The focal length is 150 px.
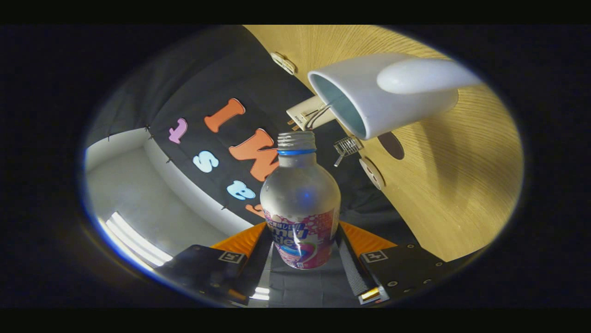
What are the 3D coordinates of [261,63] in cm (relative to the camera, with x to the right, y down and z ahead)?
(-21.3, -70.0, 61.0)

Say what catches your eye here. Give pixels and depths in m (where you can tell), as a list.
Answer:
- wooden tabletop (443, 185)
- dark round coaster (391, 145): 0.285 m
- pale round disc (372, 173): 0.573 m
- cup (378, 95)
- bottle (300, 203): 0.099 m

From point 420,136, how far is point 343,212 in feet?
3.909

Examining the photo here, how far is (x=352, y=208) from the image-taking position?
1.214 meters

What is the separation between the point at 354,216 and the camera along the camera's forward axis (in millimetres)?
1158

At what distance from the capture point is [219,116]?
0.776 meters

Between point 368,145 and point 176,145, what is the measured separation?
4.057 ft

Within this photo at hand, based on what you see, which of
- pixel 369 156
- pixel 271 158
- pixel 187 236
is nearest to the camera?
pixel 369 156

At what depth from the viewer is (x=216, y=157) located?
3.051ft

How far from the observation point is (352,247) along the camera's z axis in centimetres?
9.3

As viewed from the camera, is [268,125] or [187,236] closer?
[268,125]

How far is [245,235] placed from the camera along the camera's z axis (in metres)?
0.111

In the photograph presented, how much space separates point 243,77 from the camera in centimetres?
65.3

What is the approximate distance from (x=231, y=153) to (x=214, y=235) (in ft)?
4.726

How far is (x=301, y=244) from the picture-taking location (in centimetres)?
10.9

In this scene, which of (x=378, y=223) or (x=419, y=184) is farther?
(x=378, y=223)

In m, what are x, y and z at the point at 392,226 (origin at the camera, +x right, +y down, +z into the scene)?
(0.704, 0.469, 0.919)

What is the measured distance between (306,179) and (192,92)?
1067 mm
